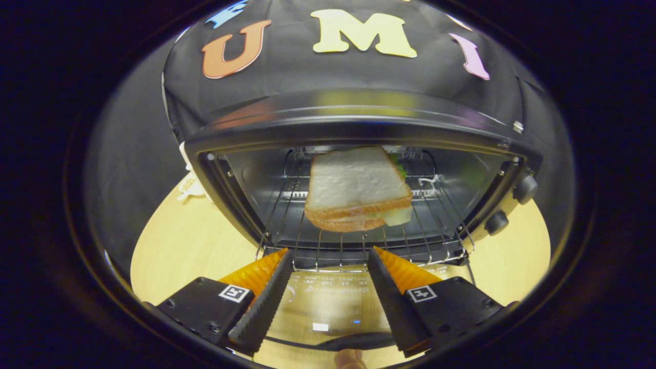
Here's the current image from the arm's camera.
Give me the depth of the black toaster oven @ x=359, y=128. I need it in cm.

About 7.7 centimetres from the camera.

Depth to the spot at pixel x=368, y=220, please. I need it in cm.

Looks like 14.8 centimetres.

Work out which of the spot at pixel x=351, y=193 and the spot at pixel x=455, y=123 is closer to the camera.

The spot at pixel x=455, y=123 is in front.

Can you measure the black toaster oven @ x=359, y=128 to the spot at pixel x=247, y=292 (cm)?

11.5 centimetres

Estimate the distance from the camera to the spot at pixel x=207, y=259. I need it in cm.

Looks like 19.4 centimetres.

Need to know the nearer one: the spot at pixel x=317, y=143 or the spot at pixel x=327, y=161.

The spot at pixel x=317, y=143 is closer.

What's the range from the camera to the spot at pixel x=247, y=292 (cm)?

It's about 6.6 centimetres away.

